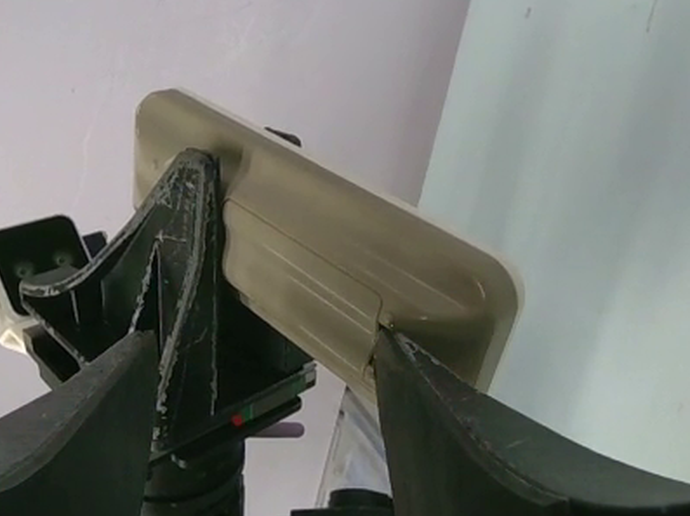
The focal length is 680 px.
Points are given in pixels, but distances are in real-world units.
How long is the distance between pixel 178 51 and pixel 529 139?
0.33 meters

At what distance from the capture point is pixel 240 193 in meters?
0.18

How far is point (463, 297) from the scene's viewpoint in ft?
0.46

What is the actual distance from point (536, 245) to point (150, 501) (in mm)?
359

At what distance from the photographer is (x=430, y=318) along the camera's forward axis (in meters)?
0.14

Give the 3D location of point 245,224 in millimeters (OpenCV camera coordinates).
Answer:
(-27, -9, 184)

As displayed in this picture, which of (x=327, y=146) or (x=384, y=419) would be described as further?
(x=327, y=146)

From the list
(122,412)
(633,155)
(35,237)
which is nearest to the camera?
(122,412)

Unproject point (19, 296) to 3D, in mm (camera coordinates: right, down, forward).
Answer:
(-139, 16, 276)

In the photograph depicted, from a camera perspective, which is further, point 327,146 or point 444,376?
point 327,146

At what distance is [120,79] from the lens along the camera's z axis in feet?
2.04

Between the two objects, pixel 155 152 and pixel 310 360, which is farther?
pixel 310 360

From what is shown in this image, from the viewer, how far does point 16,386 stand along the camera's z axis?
666mm

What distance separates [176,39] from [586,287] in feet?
1.38

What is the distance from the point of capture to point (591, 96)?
48.6 centimetres

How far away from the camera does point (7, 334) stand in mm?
270

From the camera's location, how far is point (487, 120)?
0.60 meters

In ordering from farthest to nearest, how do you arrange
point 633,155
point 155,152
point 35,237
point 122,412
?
1. point 633,155
2. point 35,237
3. point 155,152
4. point 122,412

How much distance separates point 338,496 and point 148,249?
12.40 inches

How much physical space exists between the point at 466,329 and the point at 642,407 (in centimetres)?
31.3

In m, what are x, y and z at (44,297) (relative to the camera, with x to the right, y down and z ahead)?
(-0.111, 0.015, 0.241)

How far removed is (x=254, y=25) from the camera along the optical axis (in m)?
0.65

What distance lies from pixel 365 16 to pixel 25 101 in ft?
1.10
